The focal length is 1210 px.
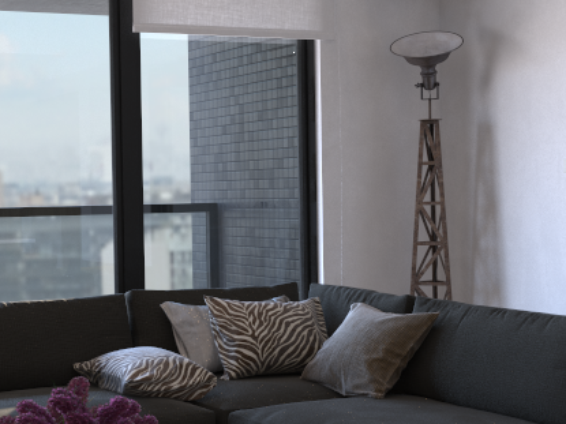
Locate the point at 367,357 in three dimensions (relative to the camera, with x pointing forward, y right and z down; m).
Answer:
(4.25, 0.29, 0.51)

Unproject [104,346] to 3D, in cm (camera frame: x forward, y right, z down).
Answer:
(461, -69, 52)

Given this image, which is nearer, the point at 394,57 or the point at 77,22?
the point at 77,22

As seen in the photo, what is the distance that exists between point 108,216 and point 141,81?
62 cm

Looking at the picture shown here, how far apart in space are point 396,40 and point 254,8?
0.70 metres

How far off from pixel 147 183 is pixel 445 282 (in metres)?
1.46

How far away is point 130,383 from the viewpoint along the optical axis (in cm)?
409

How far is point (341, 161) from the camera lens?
579 cm

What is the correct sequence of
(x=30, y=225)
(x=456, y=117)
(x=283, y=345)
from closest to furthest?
(x=283, y=345) → (x=30, y=225) → (x=456, y=117)

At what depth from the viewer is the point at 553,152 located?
5.42m

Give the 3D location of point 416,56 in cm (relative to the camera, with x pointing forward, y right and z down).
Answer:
(575, 62, -72)

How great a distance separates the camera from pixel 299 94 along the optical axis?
18.9 ft

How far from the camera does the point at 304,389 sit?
173 inches

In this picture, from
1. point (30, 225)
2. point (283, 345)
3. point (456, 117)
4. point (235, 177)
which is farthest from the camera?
point (456, 117)

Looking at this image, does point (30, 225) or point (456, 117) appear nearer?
point (30, 225)

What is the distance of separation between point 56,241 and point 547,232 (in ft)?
7.05

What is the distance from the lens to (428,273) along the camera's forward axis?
6.06 metres

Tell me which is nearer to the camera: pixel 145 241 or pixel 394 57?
pixel 145 241

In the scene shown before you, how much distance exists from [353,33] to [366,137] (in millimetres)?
495

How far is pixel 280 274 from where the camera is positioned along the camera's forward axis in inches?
225

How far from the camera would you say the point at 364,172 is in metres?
5.86

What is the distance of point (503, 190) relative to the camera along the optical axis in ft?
18.7

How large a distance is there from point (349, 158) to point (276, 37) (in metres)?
0.69
